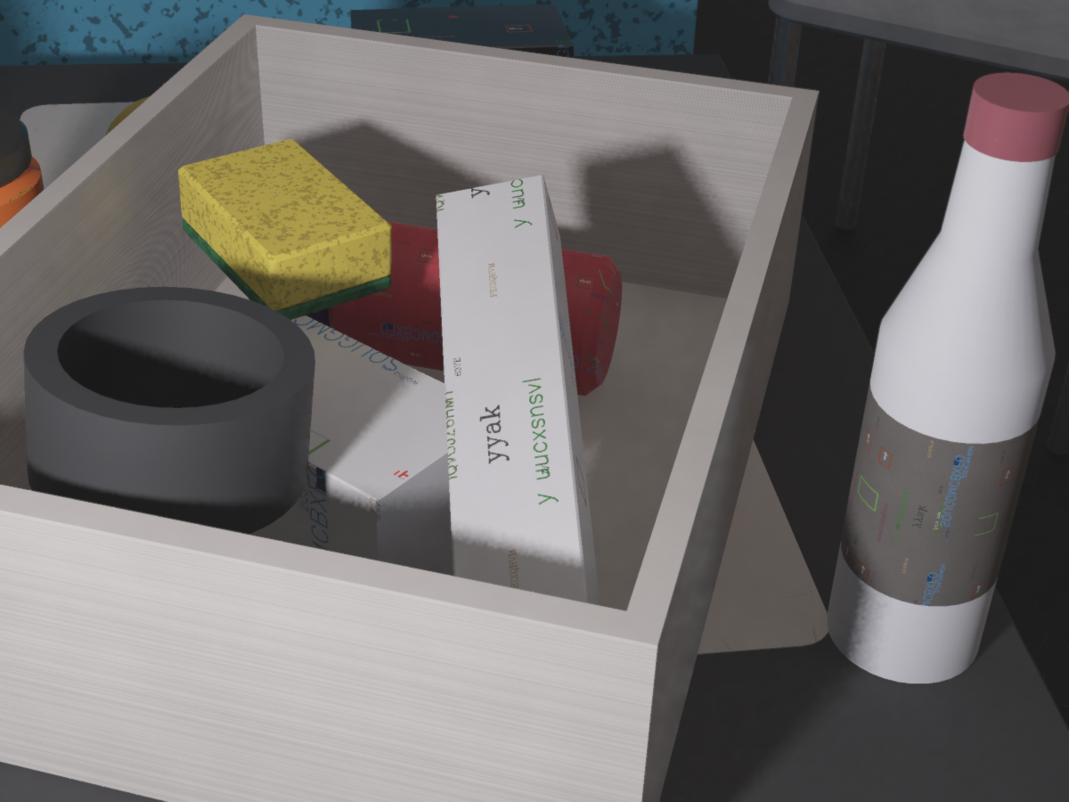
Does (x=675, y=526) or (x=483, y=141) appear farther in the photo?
(x=483, y=141)

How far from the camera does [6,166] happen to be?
649 mm

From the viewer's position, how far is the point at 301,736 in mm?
511

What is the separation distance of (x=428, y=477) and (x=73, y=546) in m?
0.14

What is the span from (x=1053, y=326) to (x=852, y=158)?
352mm

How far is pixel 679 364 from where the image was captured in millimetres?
778

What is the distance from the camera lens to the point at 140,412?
50.6 centimetres

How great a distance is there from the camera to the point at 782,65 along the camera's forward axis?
1699 mm

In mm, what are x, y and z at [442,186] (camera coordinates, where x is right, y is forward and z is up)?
(-49, 838, 114)

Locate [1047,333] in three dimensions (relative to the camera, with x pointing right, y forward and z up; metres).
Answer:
(0.174, 0.535, 0.023)

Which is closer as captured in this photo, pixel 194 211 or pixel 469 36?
pixel 194 211

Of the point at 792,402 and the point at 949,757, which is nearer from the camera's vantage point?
the point at 949,757

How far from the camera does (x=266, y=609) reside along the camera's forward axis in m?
0.48

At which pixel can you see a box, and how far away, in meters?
(512,395), 0.567 meters

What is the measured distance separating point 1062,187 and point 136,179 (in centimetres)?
188.1

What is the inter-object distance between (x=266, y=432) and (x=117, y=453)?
48mm

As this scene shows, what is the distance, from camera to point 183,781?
0.54m

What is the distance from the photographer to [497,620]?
1.506 feet
